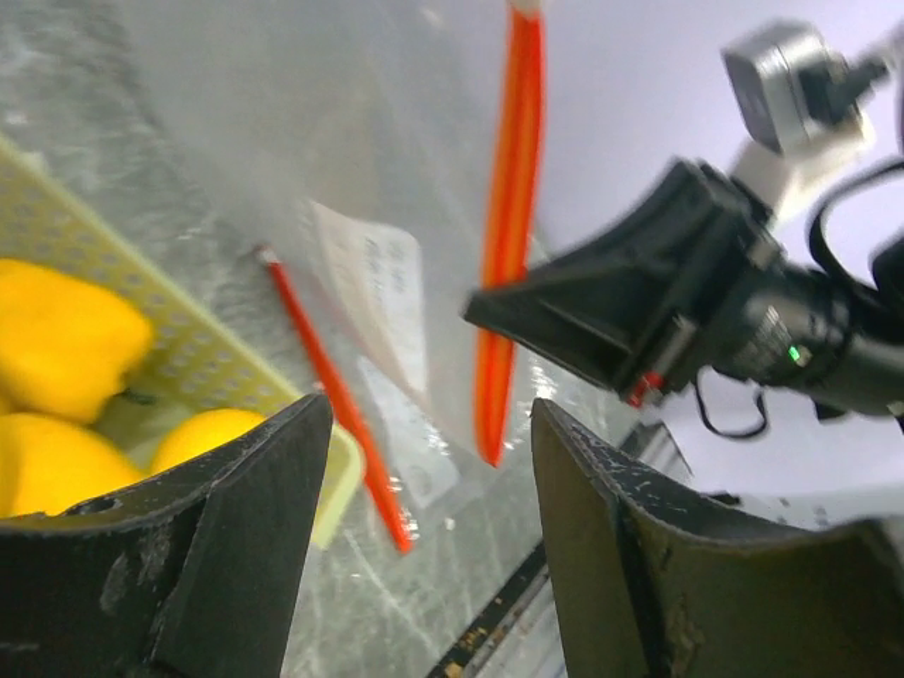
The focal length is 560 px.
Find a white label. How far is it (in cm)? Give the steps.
Pixel: (418, 451)
Opposite edges: (365, 357), (441, 494)
Span in pixels = √((441 − 365)² + (494 − 357)²) = 157 px
True span ≈ 13.2 cm
Distance = focal length × true span / span in pixels = 560 × 13.2 / 157 = 47.1 cm
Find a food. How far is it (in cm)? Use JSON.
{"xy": [205, 431], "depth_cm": 28.2}
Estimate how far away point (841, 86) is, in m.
0.19
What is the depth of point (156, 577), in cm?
6.8
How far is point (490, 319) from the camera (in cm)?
26.5
